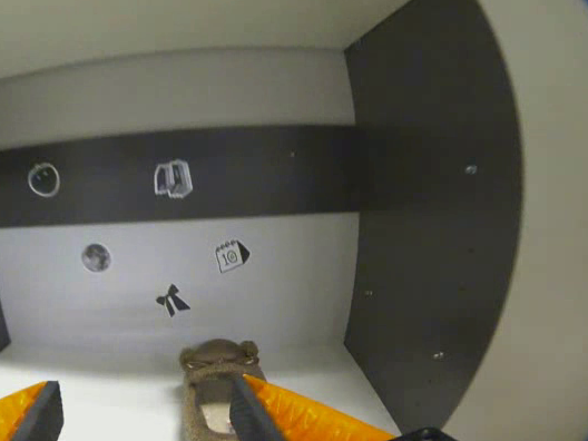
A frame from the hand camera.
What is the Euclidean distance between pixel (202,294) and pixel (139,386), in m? It comes to 0.158 meters.
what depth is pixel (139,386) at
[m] Somewhere near 0.351 meters.
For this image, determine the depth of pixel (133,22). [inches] That's 10.4 inches.
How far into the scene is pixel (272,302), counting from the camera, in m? It's roughly 0.469 meters from the lens.
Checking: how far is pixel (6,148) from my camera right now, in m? Somewhere near 0.347 meters.
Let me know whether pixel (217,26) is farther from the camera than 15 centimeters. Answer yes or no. yes
